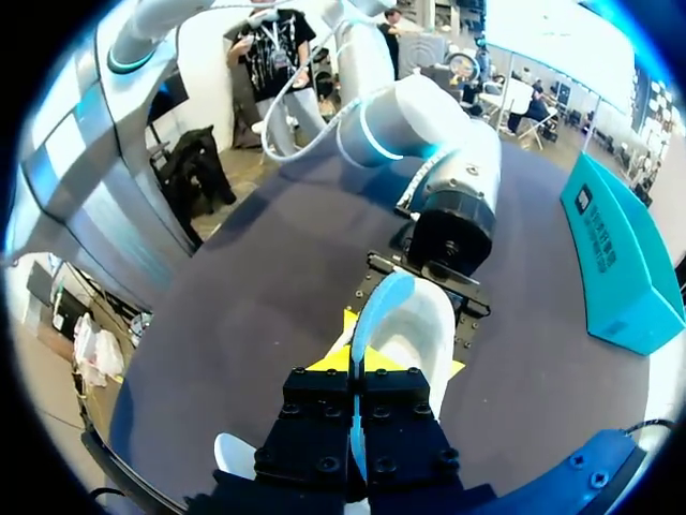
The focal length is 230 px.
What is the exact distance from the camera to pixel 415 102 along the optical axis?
0.209 meters

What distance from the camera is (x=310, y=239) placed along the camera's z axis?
0.315m

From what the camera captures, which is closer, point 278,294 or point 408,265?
point 408,265

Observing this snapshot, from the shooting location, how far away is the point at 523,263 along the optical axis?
273 millimetres

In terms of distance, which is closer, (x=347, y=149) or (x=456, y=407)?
(x=456, y=407)

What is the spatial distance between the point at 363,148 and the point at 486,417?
0.367m

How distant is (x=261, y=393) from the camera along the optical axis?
197 mm

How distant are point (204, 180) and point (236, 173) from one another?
59.6 cm

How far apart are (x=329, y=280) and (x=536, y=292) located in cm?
29.0

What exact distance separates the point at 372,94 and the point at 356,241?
216mm

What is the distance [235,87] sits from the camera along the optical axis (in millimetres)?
1833

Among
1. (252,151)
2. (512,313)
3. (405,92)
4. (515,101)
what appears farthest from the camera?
(252,151)

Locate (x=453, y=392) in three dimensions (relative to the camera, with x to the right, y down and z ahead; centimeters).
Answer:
(9.9, 13.2, 19.0)

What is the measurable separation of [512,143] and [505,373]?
3.337m

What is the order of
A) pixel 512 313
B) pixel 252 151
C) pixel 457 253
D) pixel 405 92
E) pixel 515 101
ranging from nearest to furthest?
pixel 457 253
pixel 405 92
pixel 512 313
pixel 515 101
pixel 252 151

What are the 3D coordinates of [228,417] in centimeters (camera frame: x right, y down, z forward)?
(-14.3, 17.0, 17.6)

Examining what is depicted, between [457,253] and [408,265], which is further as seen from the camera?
[408,265]

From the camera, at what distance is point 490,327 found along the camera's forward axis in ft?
0.742

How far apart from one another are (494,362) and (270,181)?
478 mm

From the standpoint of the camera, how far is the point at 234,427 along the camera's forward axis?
17.0 centimetres

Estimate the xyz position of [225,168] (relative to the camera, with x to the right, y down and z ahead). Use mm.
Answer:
(-1459, -1046, 2022)

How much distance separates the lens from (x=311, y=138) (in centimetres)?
142.5

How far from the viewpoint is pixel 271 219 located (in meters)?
0.345
